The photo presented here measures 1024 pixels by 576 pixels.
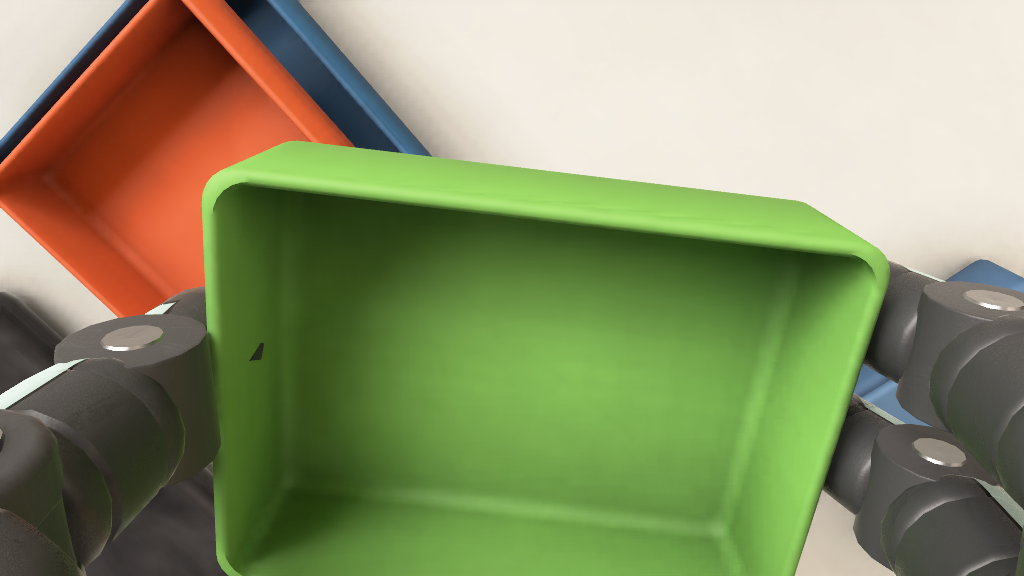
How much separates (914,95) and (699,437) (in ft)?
0.776

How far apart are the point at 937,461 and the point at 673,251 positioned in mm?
63

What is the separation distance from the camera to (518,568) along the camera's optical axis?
158 mm

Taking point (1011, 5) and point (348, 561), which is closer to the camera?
point (348, 561)

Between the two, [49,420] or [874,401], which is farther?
[874,401]

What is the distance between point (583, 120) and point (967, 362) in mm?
240

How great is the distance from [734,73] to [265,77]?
20.3 centimetres

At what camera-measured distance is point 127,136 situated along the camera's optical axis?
11.85 inches

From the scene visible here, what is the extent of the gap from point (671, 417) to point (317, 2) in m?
0.252

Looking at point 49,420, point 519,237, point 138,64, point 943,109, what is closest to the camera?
point 49,420

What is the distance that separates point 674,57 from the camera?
315 millimetres

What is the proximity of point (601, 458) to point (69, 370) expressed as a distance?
114 mm

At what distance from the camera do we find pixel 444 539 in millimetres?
164

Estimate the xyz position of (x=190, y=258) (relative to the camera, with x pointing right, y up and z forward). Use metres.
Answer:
(-0.147, 0.014, 0.319)

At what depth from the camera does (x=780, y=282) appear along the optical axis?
0.154 metres

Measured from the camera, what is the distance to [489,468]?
0.173m

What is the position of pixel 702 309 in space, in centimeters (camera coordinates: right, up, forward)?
(4.3, -0.5, 15.7)

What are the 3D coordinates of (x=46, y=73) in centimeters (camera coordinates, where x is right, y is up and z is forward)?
(-22.2, 10.2, 33.1)

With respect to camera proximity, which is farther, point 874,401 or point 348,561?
point 874,401

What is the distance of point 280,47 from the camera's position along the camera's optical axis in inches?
12.56

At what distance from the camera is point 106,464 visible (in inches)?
3.91

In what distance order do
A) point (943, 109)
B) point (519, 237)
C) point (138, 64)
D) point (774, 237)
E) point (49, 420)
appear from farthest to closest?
point (943, 109) → point (138, 64) → point (519, 237) → point (774, 237) → point (49, 420)

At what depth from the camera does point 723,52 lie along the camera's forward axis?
31.4 centimetres
